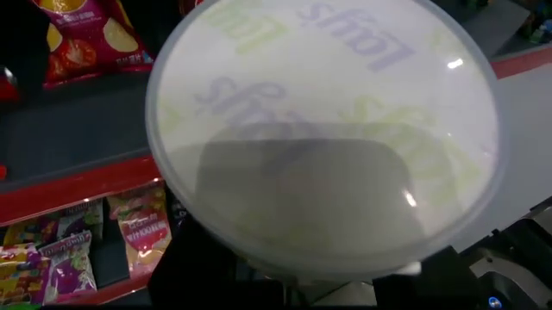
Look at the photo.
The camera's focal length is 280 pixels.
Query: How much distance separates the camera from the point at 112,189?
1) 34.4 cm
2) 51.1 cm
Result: 1
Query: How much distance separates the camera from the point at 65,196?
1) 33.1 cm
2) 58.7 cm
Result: 1
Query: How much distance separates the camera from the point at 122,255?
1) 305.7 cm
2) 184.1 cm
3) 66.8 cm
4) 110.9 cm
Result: 3
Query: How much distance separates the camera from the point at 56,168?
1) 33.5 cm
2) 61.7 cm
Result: 1
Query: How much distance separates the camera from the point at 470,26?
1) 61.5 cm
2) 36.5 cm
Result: 1
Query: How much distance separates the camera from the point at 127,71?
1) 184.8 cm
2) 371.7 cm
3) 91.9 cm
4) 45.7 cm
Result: 4
